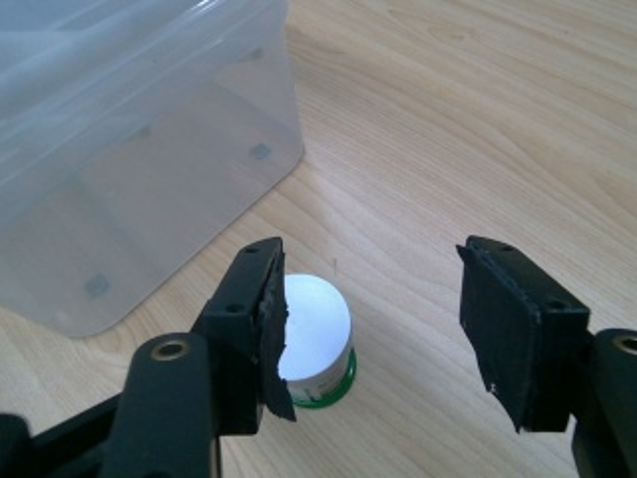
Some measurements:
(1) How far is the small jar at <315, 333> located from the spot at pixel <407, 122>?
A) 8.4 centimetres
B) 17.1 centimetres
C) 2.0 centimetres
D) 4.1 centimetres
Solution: B)
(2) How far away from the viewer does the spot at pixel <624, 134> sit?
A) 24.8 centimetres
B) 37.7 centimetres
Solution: A)
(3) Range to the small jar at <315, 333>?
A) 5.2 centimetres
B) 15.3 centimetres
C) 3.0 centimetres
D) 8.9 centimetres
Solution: B)
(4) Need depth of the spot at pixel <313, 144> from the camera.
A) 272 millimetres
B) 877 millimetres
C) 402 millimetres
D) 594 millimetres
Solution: A)
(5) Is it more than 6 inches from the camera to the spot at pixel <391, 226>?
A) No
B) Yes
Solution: B)
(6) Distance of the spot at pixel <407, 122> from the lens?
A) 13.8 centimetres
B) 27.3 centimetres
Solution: B)
